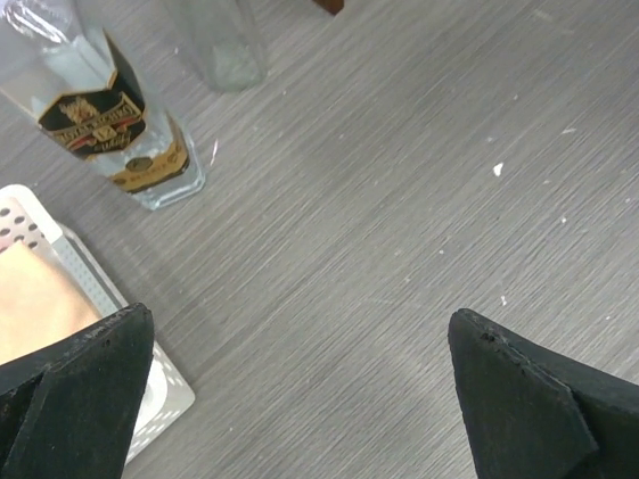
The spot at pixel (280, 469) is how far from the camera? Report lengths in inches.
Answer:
I'd say 13.8 inches.
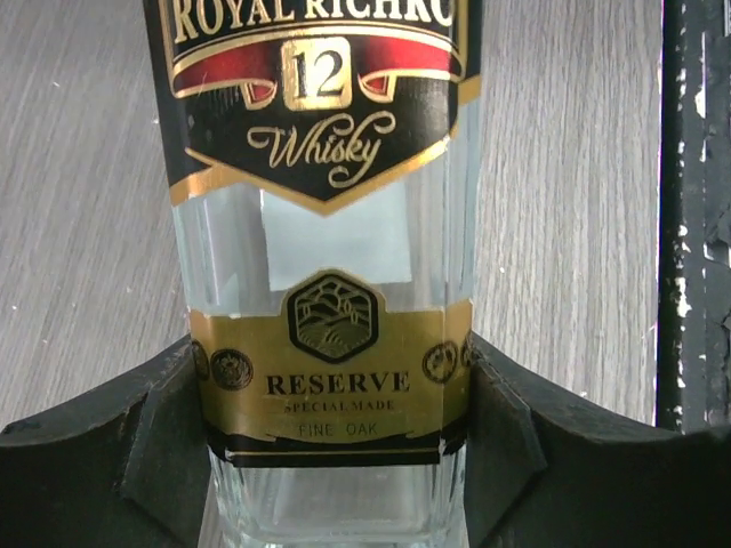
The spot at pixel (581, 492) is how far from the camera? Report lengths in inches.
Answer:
I'd say 2.4 inches.
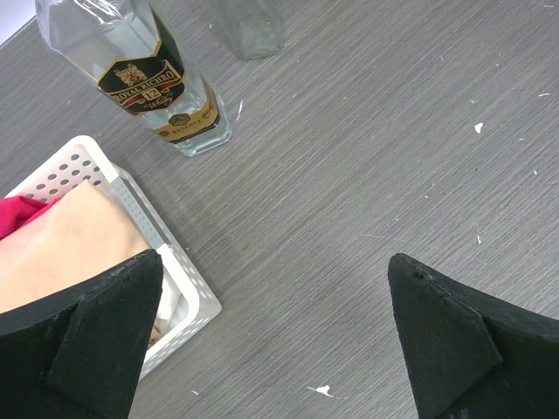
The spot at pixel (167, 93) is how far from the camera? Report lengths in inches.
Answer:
I'd say 11.9 inches.
